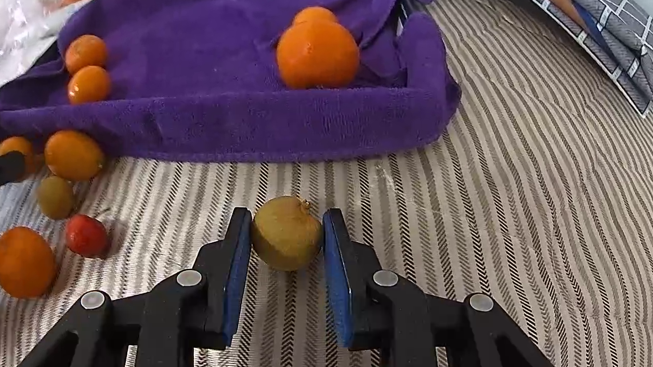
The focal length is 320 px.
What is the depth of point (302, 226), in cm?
10.5
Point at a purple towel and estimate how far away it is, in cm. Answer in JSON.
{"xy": [233, 20], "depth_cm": 25.1}
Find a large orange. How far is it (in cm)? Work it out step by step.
Pixel: (316, 53)
Edges: (276, 54), (359, 52)
Apparent span = sqrt((359 - 276)^2 + (54 - 52)^2) = 83 px
Physical span ≈ 4.2 cm
Depth = focal length * physical span / apparent span = 320 * 4.2 / 83 = 16.2 cm
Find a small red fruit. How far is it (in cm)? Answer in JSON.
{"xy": [86, 236], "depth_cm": 12.6}
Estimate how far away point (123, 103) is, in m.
0.152
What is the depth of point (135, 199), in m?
0.155
